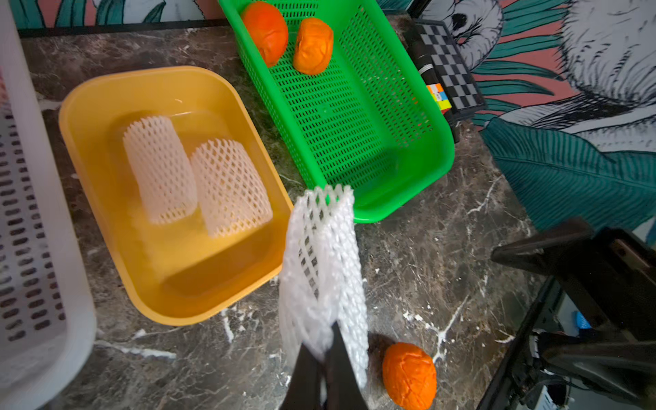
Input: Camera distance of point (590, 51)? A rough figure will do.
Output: The depth is 454 mm.
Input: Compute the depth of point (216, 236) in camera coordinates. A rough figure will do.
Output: About 270 mm from the camera.
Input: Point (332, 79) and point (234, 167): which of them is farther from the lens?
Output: Point (332, 79) is farther.
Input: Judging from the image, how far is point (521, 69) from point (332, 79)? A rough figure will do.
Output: They're about 470 mm apart.
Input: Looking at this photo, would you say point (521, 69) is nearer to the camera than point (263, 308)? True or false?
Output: False.
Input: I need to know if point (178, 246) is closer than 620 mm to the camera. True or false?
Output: True.
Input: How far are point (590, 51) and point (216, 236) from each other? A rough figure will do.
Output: Roughly 751 mm.
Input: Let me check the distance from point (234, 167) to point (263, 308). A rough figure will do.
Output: It's about 165 mm.
